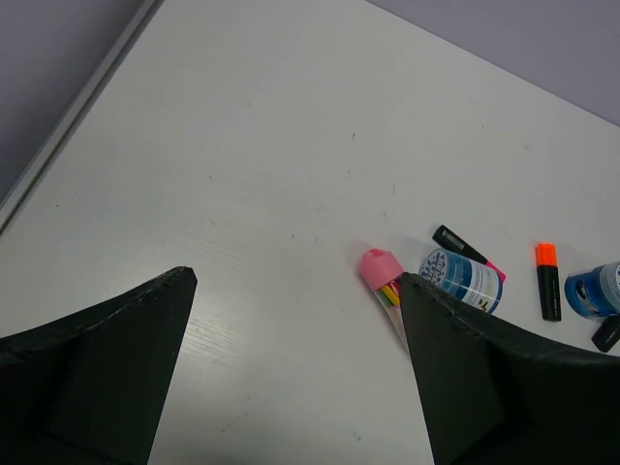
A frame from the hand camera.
The camera sees the spot at pixel (190, 172) at a depth of 43 cm.
Going straight from the spot at pixel (260, 79) to the spot at pixel (190, 172) covers 17 cm.
The spot at pixel (321, 425) sits 38 cm from the camera.
In the comparison between the spot at pixel (379, 380) and the spot at pixel (260, 79), the closer to the camera is the spot at pixel (379, 380).
